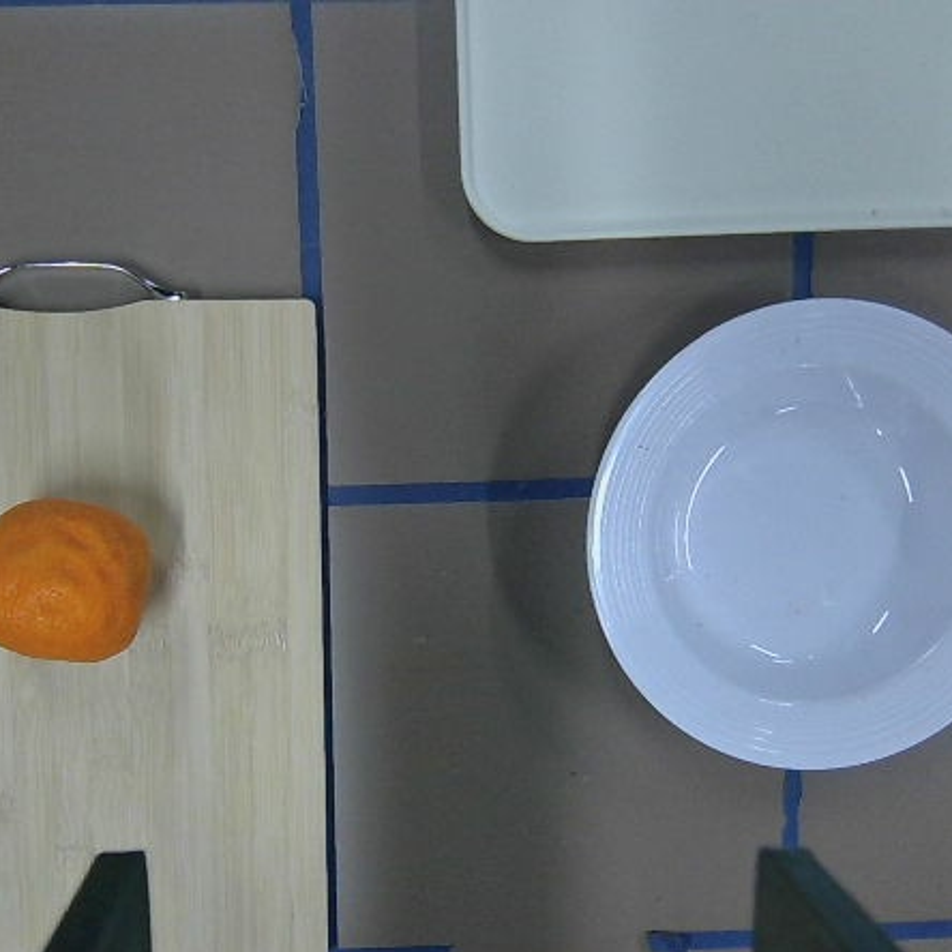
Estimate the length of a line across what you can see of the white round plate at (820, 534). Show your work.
Actual size ≈ 22.4 cm
Edge pixels: (816, 301), (816, 766)
Apparent size = 766 − 301 = 465 px
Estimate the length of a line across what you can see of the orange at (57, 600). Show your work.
Actual size ≈ 6.9 cm
Edge pixels: (46, 657), (77, 502)
Apparent size = √((77 − 46)² + (657 − 502)²) = 158 px
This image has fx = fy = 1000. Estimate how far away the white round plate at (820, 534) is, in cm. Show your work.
Distance from the camera = focal length × actual size ÷ apparent size = 1000 × 22.4 ÷ 465 = 48.2 cm
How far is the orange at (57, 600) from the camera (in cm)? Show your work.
Distance from the camera = focal length × actual size ÷ apparent size = 1000 × 6.9 ÷ 158 = 43.7 cm
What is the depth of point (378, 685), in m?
0.51
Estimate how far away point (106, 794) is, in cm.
49.8
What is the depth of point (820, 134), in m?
0.49
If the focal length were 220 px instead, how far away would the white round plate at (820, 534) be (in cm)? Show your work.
Distance from the camera = focal length × actual size ÷ apparent size = 220 × 22.4 ÷ 465 = 10.6 cm
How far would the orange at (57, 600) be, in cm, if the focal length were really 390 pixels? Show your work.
Distance from the camera = focal length × actual size ÷ apparent size = 390 × 6.9 ÷ 158 = 17.0 cm
